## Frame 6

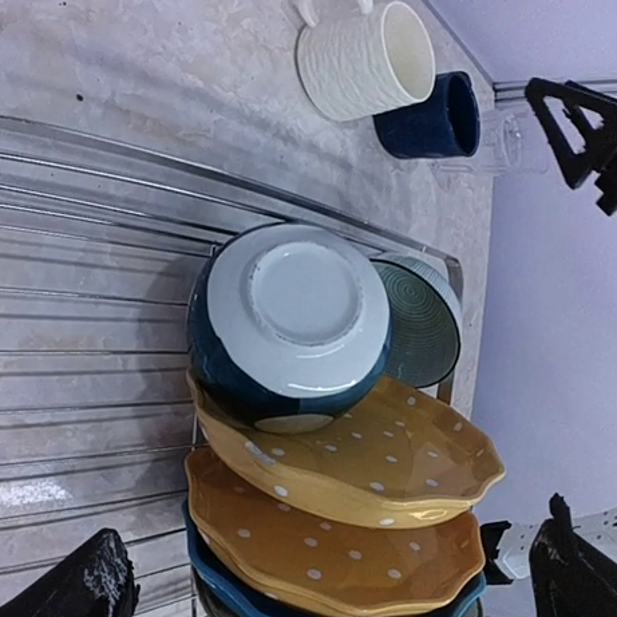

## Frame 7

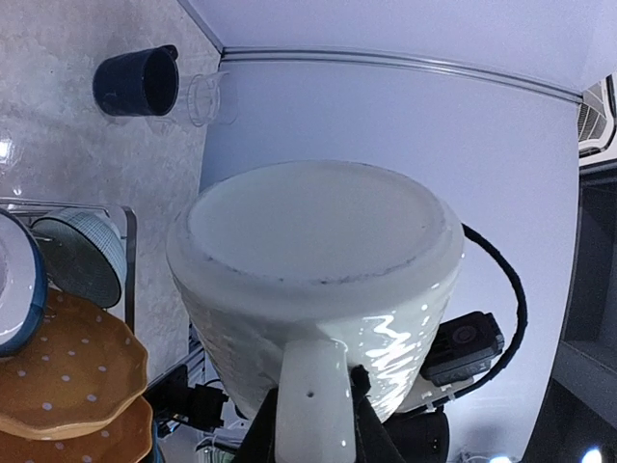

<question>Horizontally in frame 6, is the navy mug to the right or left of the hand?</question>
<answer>right</answer>
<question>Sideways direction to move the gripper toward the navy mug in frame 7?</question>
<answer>left</answer>
